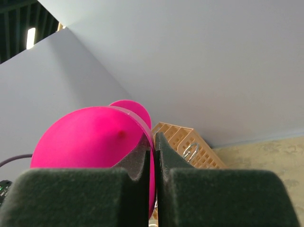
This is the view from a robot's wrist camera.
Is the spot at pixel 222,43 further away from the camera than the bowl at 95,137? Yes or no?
Yes.
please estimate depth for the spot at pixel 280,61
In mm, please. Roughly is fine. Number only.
537
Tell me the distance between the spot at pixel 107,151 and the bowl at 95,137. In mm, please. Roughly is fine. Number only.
17
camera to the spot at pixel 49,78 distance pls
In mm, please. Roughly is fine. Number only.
830
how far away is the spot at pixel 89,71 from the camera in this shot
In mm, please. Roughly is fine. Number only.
933
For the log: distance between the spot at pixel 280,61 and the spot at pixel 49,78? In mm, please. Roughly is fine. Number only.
886
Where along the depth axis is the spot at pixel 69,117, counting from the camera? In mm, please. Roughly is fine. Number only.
148
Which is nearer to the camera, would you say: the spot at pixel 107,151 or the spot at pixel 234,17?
spot at pixel 107,151
